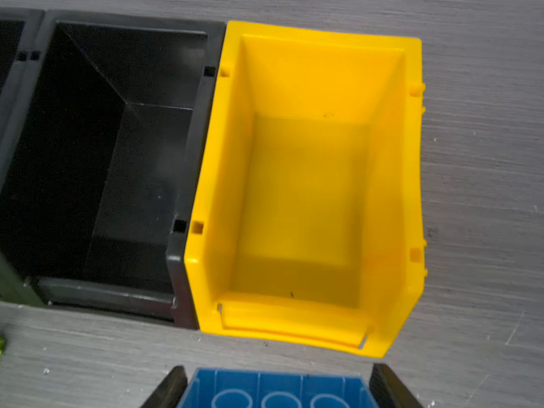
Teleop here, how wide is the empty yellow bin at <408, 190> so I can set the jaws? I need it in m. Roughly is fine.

0.12 meters

